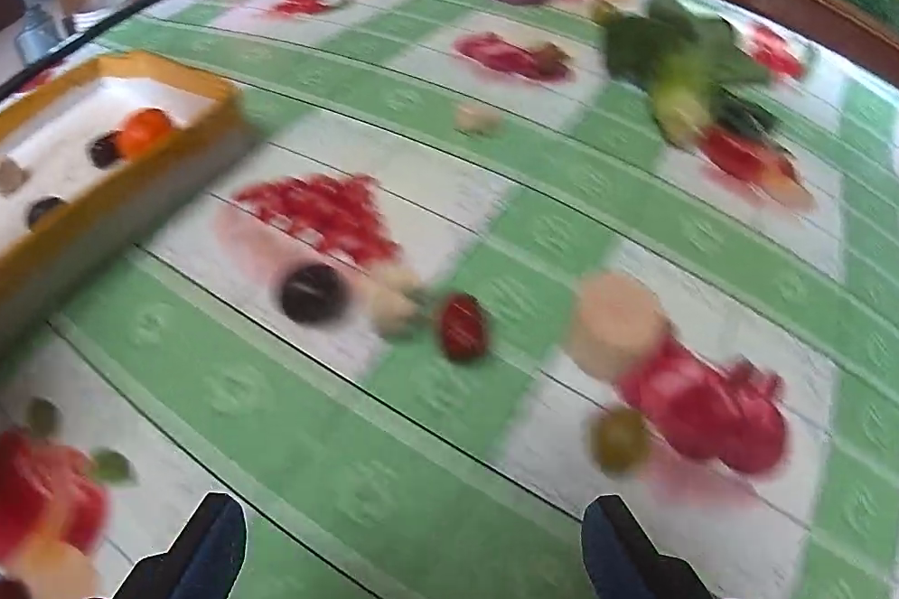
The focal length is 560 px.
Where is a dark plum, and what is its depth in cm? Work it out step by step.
Position in the image: (312, 292)
Endpoints: (275, 294), (351, 294)
Size in the image = 351 - 275 = 76 px
True size ≈ 3.3 cm
Distance from the camera = focal length × true size / size in the image = 560 × 3.3 / 76 = 24.3 cm
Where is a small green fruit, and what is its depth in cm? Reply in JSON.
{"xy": [622, 439], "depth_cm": 18.2}
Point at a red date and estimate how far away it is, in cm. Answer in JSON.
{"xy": [463, 326], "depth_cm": 20.7}
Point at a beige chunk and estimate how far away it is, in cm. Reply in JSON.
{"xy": [617, 317], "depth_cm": 19.8}
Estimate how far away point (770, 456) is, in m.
0.20
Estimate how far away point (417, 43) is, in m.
0.36
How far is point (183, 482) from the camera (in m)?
0.19
